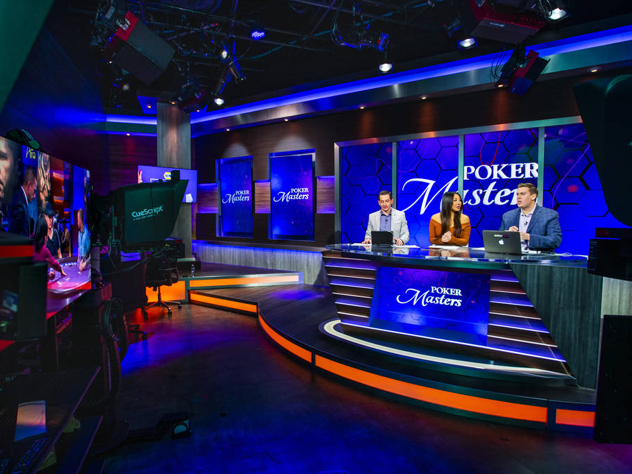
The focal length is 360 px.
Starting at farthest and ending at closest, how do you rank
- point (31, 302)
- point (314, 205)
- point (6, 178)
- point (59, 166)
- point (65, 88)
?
1. point (314, 205)
2. point (65, 88)
3. point (59, 166)
4. point (6, 178)
5. point (31, 302)

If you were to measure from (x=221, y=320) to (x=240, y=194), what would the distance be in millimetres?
3109

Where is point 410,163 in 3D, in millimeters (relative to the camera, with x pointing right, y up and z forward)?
(1473, 1151, 5731)

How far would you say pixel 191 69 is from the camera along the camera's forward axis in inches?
255

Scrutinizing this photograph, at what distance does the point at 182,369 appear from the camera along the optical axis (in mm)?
3435

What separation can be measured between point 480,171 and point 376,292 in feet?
9.66

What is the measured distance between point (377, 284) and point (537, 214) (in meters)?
1.90

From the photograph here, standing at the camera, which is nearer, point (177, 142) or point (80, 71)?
point (80, 71)

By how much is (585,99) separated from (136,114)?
326 inches

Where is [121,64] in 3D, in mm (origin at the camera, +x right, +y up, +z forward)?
(-2160, 1917, 3995)

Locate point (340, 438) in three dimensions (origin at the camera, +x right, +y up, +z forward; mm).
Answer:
(160, -1310, 2363)

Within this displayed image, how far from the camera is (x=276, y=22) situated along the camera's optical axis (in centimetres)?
523

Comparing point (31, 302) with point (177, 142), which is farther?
point (177, 142)

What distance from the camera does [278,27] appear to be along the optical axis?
207 inches

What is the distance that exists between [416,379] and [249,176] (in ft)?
18.1

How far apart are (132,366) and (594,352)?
3.84 metres

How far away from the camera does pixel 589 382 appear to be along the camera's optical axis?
2.51 metres

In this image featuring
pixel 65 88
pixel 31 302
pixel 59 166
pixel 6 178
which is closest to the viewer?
pixel 31 302

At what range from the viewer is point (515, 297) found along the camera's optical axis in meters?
2.72

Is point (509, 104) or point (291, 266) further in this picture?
point (291, 266)

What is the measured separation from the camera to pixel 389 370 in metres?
2.84

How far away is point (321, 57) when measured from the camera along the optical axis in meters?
5.98

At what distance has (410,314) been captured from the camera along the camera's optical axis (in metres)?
3.19
